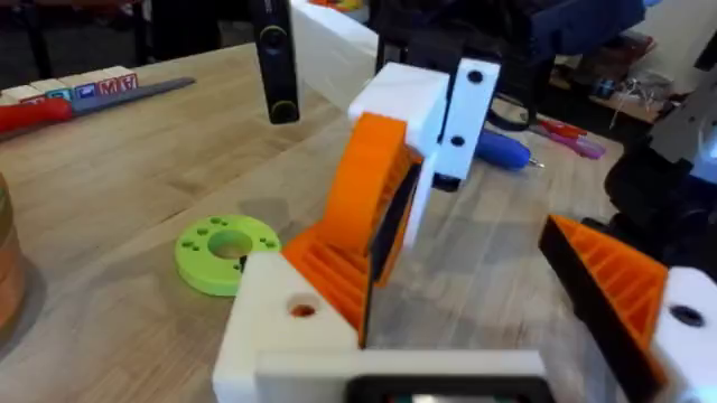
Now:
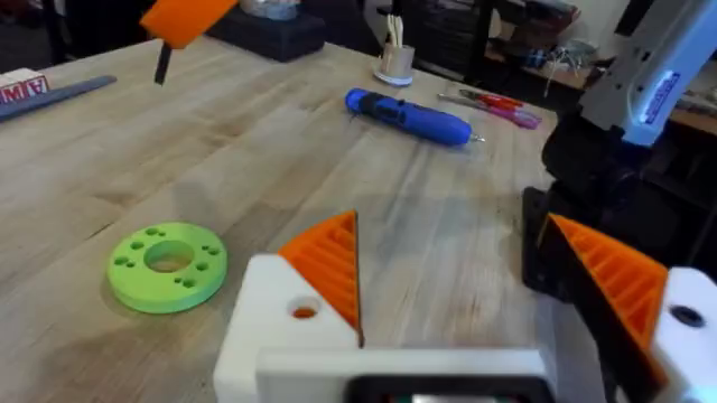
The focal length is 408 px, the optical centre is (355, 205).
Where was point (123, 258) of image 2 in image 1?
[190, 241]
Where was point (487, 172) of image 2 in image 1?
[544, 198]
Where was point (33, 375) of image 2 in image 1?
[106, 337]
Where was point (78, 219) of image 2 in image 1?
[154, 204]
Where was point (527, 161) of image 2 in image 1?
[587, 191]
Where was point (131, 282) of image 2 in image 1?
[195, 264]
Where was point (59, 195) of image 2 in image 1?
[140, 180]
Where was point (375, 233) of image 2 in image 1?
[425, 246]
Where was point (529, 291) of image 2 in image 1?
[580, 323]
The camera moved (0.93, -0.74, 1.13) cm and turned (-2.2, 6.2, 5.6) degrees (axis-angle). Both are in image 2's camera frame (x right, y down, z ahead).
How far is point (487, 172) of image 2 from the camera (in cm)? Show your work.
In image 1: (544, 198)
Lens distortion: small
Without the rotation = (544, 198) rotated by (2.2, -6.2, -5.6) degrees = (491, 167)
Parallax in y = 167 - 172 = -5 px, too small to triangulate
Depth ≈ 59.8 cm
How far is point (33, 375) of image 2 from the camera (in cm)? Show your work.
In image 1: (106, 337)
Lens distortion: small
Without the rotation = (106, 337) rotated by (2.2, -6.2, -5.6) degrees = (60, 356)
Parallax in x = 60 - 33 = 27 px
Pixels from centre = 60 - 355 = -295 px
Depth = (focal length · move right - pixels from centre · move ahead) / parallax = (408 · 0.93 - (-295) · 1.13) / 27 = (379.44 - (-333.35)) / 27 = 712.79 / 27 = 26.4 cm
